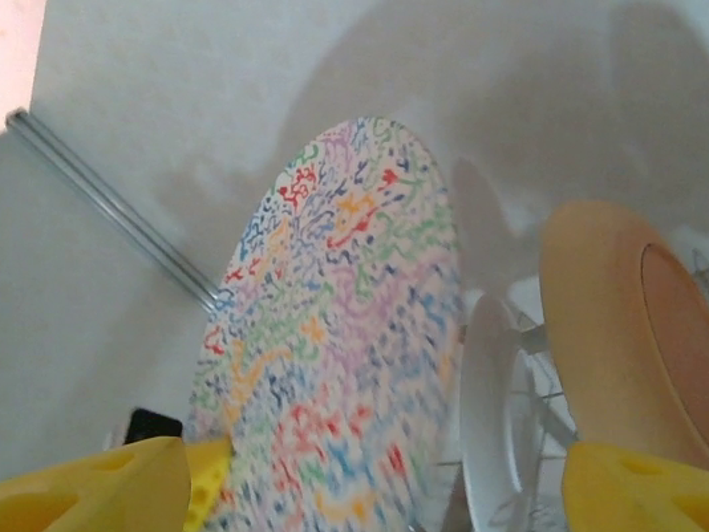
| farther one between the spot at pixel (36,226) and the floral plate seen at (333,366) | spot at pixel (36,226) |
| closer: the yellow plate seen at (639,340) or the spot at pixel (575,88) | yellow plate seen at (639,340) |
| the spot at pixel (226,528) z-depth (mm) | 272 |
